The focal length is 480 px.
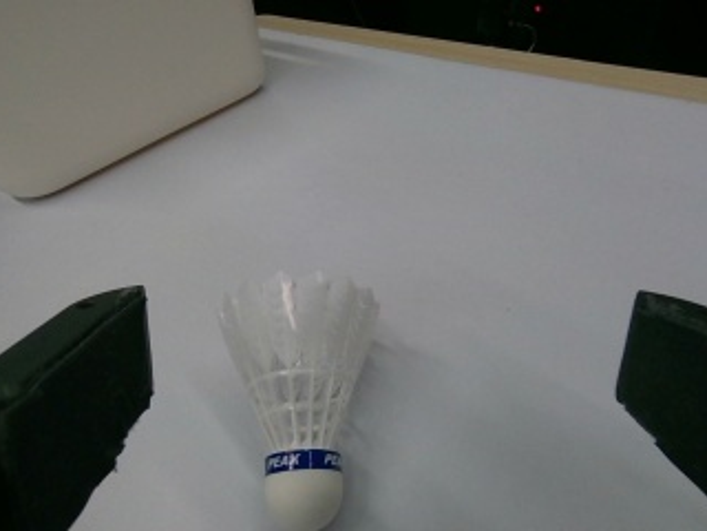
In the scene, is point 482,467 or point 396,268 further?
point 396,268

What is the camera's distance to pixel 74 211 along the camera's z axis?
0.327 meters

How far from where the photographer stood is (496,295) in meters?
0.225

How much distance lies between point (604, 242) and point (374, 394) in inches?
5.49

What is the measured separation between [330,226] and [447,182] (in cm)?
7.9

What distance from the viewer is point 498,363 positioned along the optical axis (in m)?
0.198

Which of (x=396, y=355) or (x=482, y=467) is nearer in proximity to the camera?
(x=482, y=467)

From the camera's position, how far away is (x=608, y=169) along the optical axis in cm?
28.6

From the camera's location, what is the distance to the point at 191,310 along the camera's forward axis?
0.792ft

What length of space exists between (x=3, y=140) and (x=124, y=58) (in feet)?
0.319

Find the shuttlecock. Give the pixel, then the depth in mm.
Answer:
(301, 366), 161 mm

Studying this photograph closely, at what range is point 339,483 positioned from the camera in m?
0.153

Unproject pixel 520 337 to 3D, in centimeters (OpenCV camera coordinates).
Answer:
(7.0, 3.0, 20.5)

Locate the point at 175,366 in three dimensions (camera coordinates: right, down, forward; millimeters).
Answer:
(-82, 46, 217)

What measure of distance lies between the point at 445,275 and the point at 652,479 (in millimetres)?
115

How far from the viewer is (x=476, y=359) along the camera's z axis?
20.1cm

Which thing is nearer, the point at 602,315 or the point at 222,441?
the point at 222,441

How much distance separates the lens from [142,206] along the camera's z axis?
0.320 m
